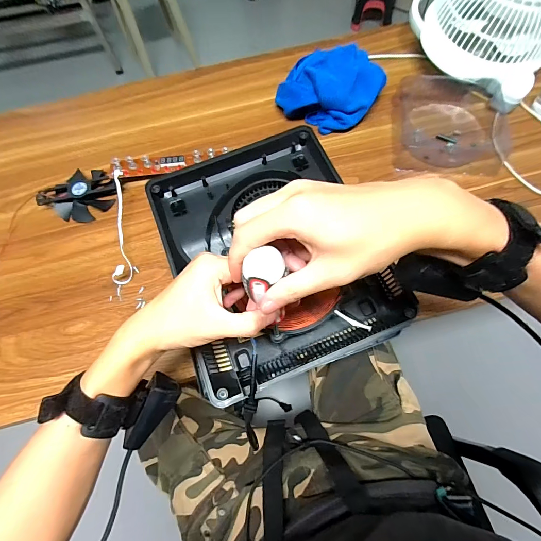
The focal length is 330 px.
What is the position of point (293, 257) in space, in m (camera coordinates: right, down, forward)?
(0.019, -0.011, 0.265)

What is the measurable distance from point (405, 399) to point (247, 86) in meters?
0.641

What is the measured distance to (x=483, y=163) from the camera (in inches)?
21.22

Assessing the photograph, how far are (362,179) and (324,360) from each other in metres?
0.324

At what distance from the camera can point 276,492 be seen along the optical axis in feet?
1.633

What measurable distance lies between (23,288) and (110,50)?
1800 millimetres

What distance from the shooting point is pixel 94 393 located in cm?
26.9

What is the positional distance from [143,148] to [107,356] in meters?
0.451

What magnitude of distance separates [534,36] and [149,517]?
1.068m

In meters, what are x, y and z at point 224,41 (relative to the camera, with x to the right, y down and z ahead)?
(-0.289, -1.449, 2.062)

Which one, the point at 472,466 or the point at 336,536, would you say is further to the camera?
the point at 472,466

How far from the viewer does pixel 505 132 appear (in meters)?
0.537

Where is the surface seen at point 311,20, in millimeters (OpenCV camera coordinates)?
(253, -1541, 2007)

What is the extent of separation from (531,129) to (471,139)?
110 mm

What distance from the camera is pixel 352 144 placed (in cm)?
57.8

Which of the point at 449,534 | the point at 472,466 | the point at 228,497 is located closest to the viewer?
the point at 449,534

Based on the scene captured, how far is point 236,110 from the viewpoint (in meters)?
0.616

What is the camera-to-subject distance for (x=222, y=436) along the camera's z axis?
572 millimetres

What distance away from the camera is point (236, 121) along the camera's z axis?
0.604 metres

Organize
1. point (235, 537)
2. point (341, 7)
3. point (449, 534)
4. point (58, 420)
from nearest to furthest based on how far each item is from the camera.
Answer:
point (58, 420) < point (449, 534) < point (235, 537) < point (341, 7)

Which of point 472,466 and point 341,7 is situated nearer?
point 472,466

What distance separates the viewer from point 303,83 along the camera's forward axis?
558 mm

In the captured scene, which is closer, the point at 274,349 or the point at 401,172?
the point at 274,349
